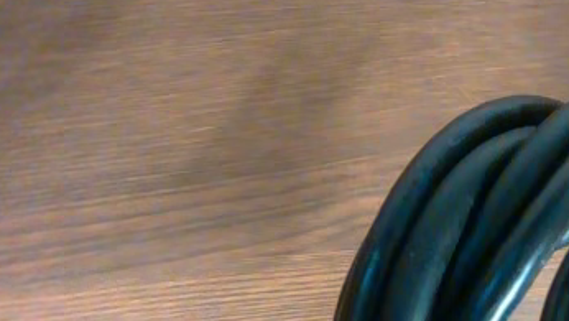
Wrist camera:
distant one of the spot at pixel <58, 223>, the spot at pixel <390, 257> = the spot at pixel <58, 223>
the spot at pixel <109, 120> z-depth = 9.9 inches
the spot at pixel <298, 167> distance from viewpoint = 9.4 inches
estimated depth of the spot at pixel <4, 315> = 9.7 inches
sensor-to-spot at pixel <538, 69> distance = 9.2 inches
